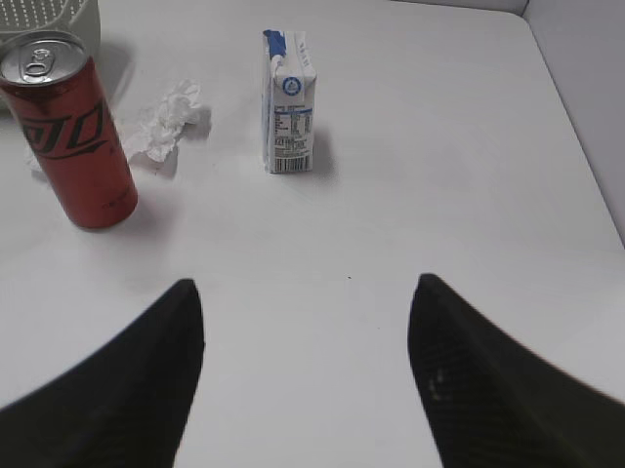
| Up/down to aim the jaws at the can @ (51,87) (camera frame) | Up |
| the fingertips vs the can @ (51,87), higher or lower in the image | Lower |
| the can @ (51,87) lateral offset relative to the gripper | Left: 14 centimeters |
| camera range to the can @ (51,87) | 27 centimeters |
